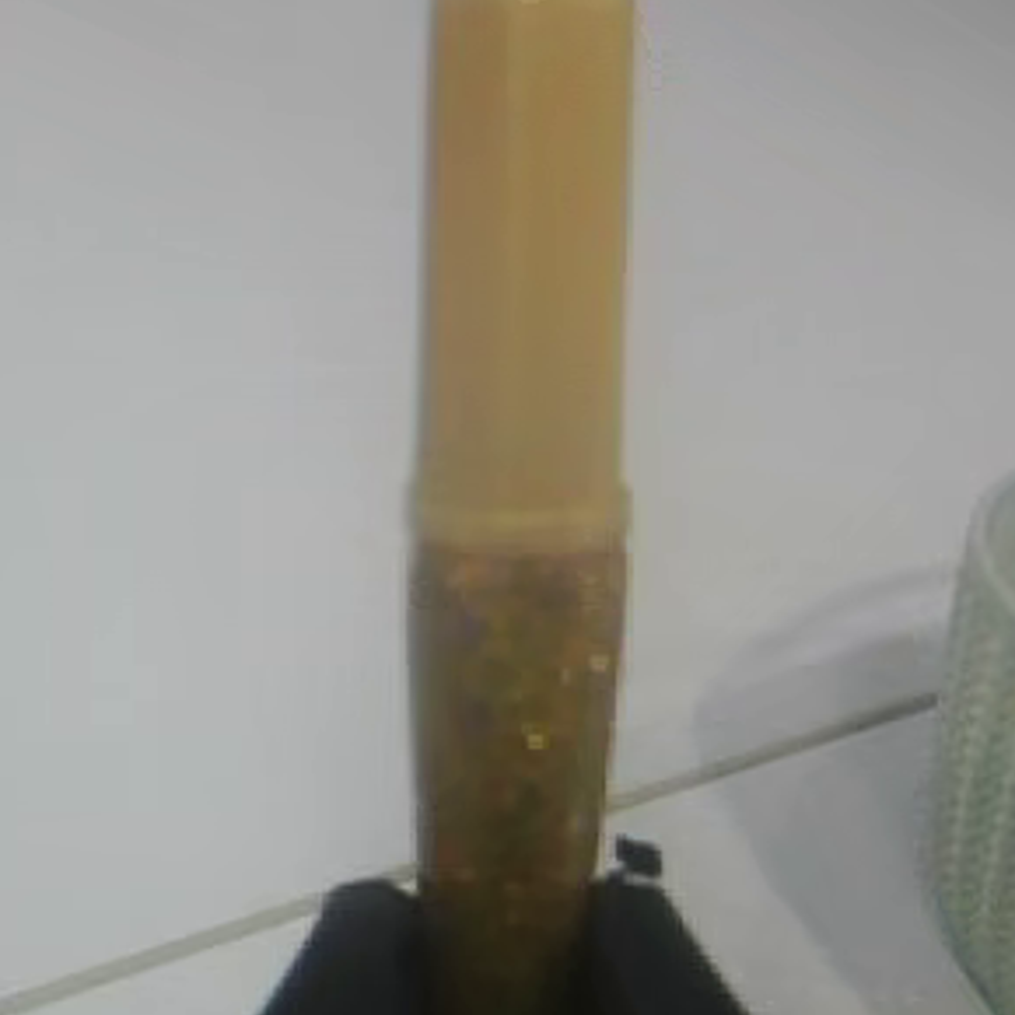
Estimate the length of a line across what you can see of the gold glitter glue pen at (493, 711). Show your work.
Actual span ~ 1.3 cm
Edges: (409, 710), (612, 714)
Span in pixels = sqrt((612 - 409)**2 + (714 - 710)**2) = 203 px
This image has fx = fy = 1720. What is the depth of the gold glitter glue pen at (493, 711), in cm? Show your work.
Distance = focal length * actual span / span in pixels = 1720 * 1.3 / 203 = 11.0 cm
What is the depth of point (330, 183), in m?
0.584
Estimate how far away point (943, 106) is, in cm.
67.3
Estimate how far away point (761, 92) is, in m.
0.673
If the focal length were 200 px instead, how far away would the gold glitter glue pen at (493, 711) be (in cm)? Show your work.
Distance = focal length * actual span / span in pixels = 200 * 1.3 / 203 = 1.3 cm
